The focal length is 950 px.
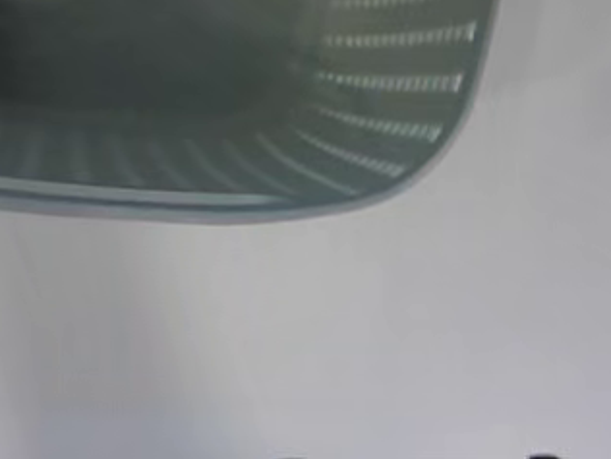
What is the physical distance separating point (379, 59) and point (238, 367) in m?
0.102

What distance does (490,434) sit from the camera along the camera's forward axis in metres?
0.316

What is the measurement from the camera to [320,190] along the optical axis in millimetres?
212

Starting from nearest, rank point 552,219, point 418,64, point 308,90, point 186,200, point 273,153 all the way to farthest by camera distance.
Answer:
point 186,200 < point 418,64 < point 273,153 < point 308,90 < point 552,219

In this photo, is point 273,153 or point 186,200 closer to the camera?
point 186,200

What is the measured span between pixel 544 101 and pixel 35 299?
0.554 ft

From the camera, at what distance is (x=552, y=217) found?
31.5 centimetres

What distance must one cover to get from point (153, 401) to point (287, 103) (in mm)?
96

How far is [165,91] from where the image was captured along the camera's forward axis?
10.98 inches

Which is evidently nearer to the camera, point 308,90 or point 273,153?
point 273,153

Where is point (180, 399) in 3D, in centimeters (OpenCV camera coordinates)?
(-3.7, 5.1, 28.7)

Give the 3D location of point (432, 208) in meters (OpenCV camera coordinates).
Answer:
(0.041, -0.007, 0.303)

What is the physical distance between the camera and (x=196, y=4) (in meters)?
0.279

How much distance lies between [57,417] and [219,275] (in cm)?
6.0

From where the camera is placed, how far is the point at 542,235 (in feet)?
1.033

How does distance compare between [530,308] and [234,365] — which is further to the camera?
[530,308]

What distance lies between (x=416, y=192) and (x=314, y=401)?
0.074 meters

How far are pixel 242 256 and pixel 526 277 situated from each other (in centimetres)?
9.7

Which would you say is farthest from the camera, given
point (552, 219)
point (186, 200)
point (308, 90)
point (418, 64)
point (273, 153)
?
point (552, 219)

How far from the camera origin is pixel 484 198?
30.8cm

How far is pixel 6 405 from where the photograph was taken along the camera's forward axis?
27.5 cm

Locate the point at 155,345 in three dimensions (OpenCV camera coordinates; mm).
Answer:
(-44, 34, 284)

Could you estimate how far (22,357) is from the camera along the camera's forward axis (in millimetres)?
275
